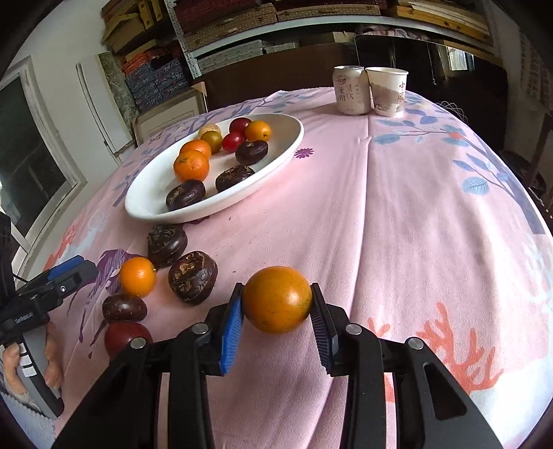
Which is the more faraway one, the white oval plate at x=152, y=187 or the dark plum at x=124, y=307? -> the white oval plate
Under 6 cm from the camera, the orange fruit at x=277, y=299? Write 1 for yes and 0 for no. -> 0
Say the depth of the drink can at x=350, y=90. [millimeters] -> 281 mm
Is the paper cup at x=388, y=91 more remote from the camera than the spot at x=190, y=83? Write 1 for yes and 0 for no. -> 0
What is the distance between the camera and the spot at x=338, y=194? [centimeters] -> 18.9 cm
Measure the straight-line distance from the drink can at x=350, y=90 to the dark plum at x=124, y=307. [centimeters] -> 41.3 cm
